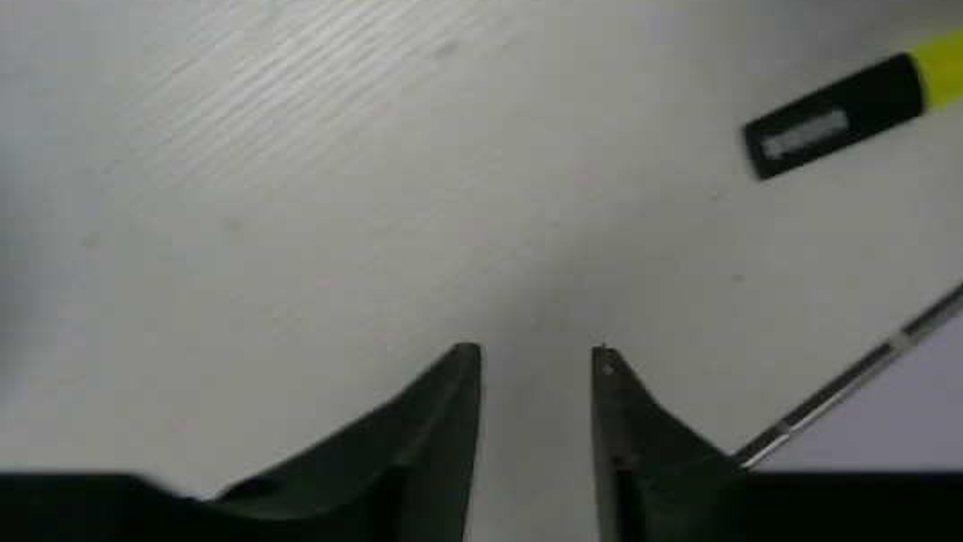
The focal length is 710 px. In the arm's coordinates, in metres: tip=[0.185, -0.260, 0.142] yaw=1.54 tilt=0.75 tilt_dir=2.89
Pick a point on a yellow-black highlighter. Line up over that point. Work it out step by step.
Yellow-black highlighter: at (938, 72)
Going straight down, the gripper lands at: (480, 273)
Offset right in the image ≈ 0.182 m
Offset up in the image ≈ 0.079 m
Image right, in the arm's axes = (cos(yaw), sin(yaw)) = (cos(1.54), sin(1.54)) = (0.031, 1.000)
Image up, in the arm's axes = (-sin(yaw), cos(yaw)) = (-1.000, 0.031)
Move = offset right × image right + offset up × image up = 0.182 × (0.031, 1.000) + 0.079 × (-1.000, 0.031) = (-0.073, 0.184) m
Target = tip + move = (0.185, -0.260) + (-0.073, 0.184) = (0.112, -0.076) m
Length of the move = √((-0.073)² + 0.184²) = 0.198 m
Lined up to begin with (within 0.02 m)? 0.198 ≥ 0.02, so no
